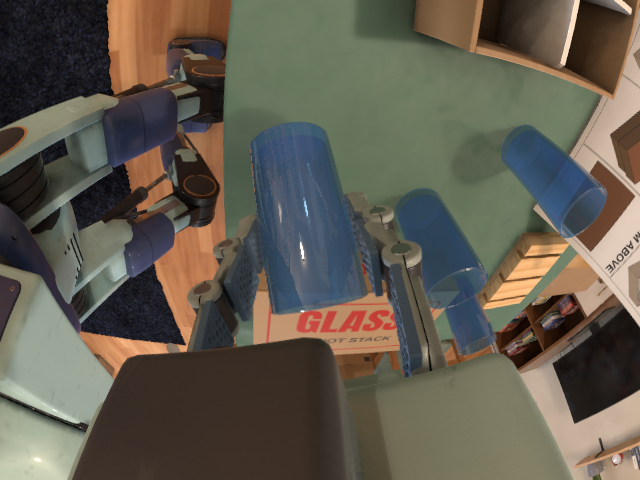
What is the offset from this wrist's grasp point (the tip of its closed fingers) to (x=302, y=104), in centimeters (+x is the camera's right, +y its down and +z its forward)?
(-0.5, -10.0, 3.6)

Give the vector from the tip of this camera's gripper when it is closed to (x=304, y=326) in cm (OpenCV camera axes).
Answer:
(-0.9, 10.1, 15.7)

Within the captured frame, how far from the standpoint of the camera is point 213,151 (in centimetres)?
103.8

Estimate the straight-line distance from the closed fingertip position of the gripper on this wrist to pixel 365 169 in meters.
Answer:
0.115

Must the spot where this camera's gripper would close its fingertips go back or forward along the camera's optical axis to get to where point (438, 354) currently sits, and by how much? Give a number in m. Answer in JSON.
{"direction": "back", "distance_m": 0.097}

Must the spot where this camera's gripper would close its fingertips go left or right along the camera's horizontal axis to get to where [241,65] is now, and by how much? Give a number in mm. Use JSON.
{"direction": "left", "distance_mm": 47}

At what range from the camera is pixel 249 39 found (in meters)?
0.167

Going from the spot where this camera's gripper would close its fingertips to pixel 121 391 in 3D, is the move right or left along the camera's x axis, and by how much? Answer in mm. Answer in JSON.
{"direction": "left", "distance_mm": 17}

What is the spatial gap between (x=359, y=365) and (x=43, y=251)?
198.9 centimetres

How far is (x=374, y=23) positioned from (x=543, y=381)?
10.604ft

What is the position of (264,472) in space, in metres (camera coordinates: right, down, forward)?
(-0.005, 0.019, 0.019)

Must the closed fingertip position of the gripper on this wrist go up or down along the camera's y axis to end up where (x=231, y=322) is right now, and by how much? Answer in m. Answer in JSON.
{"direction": "down", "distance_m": 0.039}

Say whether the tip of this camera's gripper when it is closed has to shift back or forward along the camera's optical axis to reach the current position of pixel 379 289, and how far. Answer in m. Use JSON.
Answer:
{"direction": "back", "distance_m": 0.045}

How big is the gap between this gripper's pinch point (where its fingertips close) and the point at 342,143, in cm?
10.4

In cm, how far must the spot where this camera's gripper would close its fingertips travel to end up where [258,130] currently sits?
10.4

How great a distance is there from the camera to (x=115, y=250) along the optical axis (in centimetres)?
43.0

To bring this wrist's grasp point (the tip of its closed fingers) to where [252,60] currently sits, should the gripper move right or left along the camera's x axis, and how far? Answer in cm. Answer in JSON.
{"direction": "left", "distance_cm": 3.9}

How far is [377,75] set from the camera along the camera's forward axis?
0.641 ft

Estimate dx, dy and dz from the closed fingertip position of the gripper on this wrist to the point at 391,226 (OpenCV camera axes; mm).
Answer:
(45, -4, -25)

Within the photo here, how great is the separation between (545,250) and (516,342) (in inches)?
97.27
